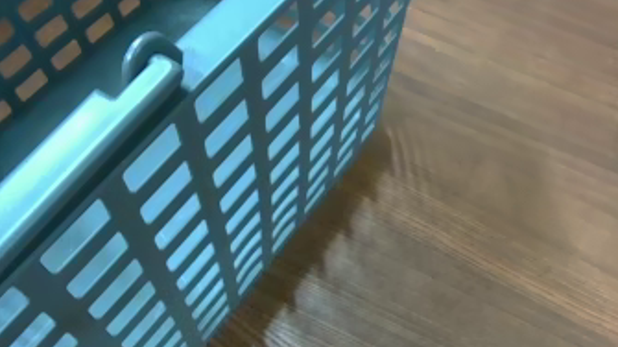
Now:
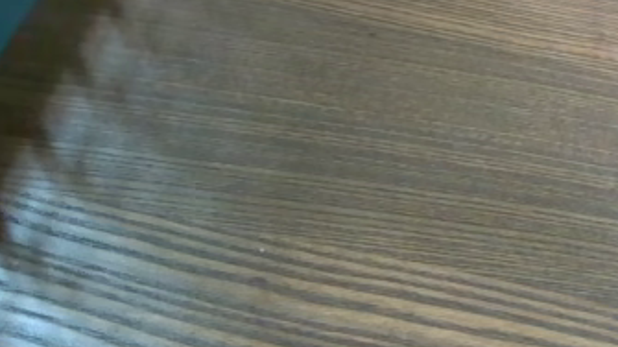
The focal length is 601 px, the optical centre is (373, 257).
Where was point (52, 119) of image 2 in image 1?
[299, 294]
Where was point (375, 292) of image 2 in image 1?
out of view
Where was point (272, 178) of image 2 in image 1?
out of view
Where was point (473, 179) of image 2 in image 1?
out of view
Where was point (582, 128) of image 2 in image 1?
out of view
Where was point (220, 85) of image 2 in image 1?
[391, 298]
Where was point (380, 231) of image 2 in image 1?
out of view
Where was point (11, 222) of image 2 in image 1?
out of view
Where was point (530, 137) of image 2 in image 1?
out of view
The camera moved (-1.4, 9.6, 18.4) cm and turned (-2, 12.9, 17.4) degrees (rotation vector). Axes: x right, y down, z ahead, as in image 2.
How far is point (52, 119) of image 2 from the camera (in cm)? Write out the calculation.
Match in image 1: (299, 294)
Lens distortion: small
Corrected for the turn = (299, 294) rotated by (2, -12.9, -17.4) degrees = (170, 317)
Parallax in y = 317 - 119 = 198 px
Pixels from centre = 317 - 257 = 60 px
Depth = (focal length * move down - pixels from centre * move ahead) / parallax = (601 * 9.6 - 60 * 18.4) / 198 = (5769.6 - 1104) / 198 = 4665.6 / 198 = 23.6 cm
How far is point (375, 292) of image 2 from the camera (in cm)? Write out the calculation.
Match in image 1: out of view, so can't triangulate
Depth: about 21.6 cm
